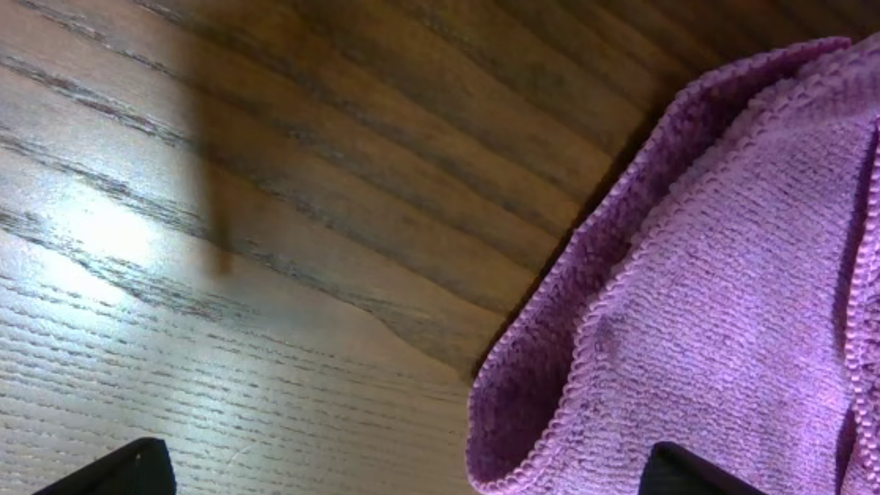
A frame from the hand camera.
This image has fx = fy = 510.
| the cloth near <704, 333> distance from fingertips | 3.4in. |
